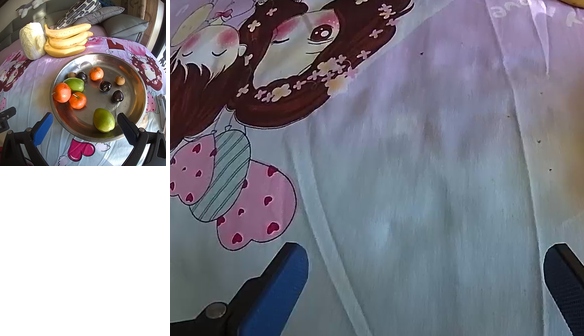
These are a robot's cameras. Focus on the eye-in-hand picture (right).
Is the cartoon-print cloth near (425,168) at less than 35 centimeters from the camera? yes
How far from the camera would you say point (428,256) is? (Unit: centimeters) around 16.1 centimeters
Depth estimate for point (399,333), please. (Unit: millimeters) around 149 millimeters
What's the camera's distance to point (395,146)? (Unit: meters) around 0.191 meters
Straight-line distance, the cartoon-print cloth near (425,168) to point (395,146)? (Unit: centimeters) around 2.4 centimeters
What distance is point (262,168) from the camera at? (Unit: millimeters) around 206 millimeters
